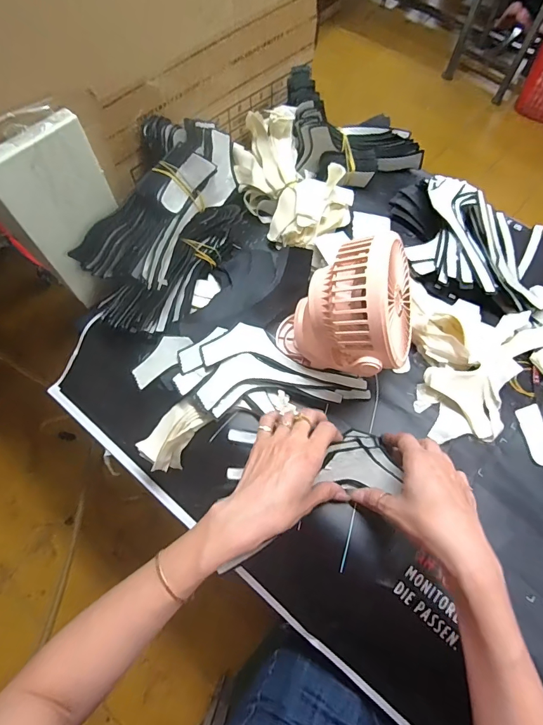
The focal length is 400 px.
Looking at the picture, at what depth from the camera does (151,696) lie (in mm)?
916

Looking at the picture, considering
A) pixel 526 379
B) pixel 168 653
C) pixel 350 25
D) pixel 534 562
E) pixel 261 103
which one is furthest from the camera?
pixel 350 25

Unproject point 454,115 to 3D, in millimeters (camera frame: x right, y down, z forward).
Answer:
(871, -1173, 1882)

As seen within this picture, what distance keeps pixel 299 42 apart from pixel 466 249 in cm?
35.1

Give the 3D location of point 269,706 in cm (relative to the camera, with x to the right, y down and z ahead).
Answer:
(-0.3, 39.8, 45.8)

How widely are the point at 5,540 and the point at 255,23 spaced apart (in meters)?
1.228

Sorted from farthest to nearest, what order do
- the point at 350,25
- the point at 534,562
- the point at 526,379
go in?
the point at 350,25
the point at 526,379
the point at 534,562

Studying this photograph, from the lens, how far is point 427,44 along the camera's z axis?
184.4 centimetres

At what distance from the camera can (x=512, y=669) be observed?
0.269 metres

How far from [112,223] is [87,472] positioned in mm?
824

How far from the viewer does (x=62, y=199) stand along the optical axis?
0.397m

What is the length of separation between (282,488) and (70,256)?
0.341 meters

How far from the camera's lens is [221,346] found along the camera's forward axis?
0.445m

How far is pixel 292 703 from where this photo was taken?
449mm

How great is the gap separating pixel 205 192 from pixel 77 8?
0.180 meters

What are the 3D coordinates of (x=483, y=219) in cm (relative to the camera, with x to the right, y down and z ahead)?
(29.3, -19.7, 54.7)

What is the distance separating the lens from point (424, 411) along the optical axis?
452 millimetres

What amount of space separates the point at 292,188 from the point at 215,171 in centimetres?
12.0

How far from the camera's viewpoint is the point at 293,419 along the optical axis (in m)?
0.393

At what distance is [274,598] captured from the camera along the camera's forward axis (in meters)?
0.461

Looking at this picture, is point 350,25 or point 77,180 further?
point 350,25

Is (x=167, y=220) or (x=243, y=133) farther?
(x=243, y=133)
